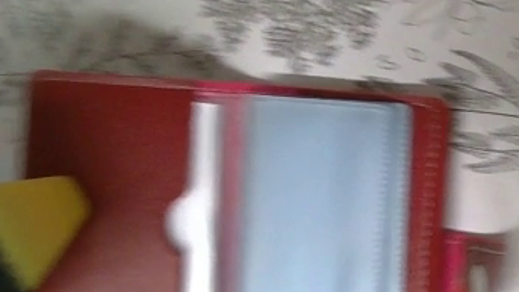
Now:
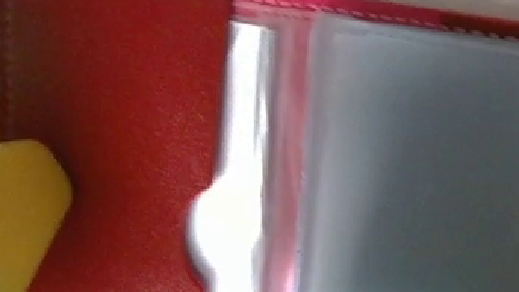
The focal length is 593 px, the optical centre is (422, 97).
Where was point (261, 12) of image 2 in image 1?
[209, 96]
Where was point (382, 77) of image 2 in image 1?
[268, 121]
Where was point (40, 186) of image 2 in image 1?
moved
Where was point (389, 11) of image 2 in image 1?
[272, 89]
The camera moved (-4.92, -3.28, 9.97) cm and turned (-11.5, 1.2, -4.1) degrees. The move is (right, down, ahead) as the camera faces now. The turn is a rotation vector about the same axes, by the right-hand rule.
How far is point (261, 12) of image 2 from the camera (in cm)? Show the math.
In image 1: (209, 96)
Lens distortion: small
Without the rotation = (209, 96) rotated by (11.5, -1.2, 4.1) degrees = (195, -41)
Parallax in x = 195 - 261 = -66 px
Pixels from centre = 195 - 422 = -227 px
Depth = (focal length · move right - pixels from centre · move ahead) / parallax = (593 · (-4.92) - (-227) · 9.97) / (-66) = (-2917.56 - (-2263.19)) / (-66) = -654.37 / (-66) = 9.9 cm
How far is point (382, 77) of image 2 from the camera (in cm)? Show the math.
In image 1: (268, 121)
Lens distortion: small
Without the rotation = (268, 121) rotated by (11.5, -1.2, 4.1) degrees = (255, -11)
Parallax in x = 255 - 382 = -127 px
Pixels from centre = 255 - 422 = -167 px
Depth = (focal length · move right - pixels from centre · move ahead) / parallax = (593 · (-4.92) - (-167) · 9.97) / (-127) = (-2917.56 - (-1664.99)) / (-127) = -1252.57 / (-127) = 9.9 cm
